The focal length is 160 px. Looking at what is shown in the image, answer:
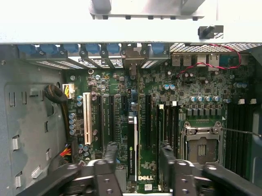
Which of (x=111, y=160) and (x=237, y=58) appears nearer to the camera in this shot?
(x=111, y=160)

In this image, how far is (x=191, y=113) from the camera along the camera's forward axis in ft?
0.90

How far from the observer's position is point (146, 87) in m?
0.27

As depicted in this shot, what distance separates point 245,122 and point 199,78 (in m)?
0.11

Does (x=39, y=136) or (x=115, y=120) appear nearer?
(x=39, y=136)

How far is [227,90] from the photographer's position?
0.28 meters

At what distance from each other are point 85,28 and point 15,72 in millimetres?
93

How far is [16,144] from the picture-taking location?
15.5 cm

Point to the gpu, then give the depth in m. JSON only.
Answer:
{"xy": [132, 146], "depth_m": 0.210}

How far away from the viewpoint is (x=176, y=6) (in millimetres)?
277

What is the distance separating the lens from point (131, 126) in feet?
0.68

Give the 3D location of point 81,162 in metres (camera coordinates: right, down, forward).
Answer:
(-0.084, 0.109, 0.279)

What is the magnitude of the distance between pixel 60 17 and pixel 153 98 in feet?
0.69

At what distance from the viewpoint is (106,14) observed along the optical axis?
27.6 cm

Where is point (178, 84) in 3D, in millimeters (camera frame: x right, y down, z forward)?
(82, -27, 273)

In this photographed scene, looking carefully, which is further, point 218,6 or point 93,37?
point 218,6

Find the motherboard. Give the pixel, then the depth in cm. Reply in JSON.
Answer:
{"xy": [205, 93], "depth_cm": 27.6}

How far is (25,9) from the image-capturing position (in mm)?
269

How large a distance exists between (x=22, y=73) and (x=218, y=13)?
31.9 cm
